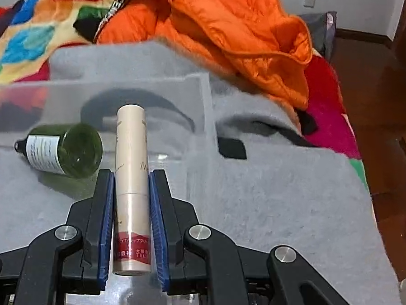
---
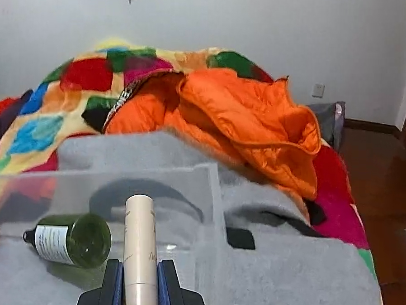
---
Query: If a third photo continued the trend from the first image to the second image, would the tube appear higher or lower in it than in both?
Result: lower
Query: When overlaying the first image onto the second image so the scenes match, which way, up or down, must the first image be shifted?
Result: down
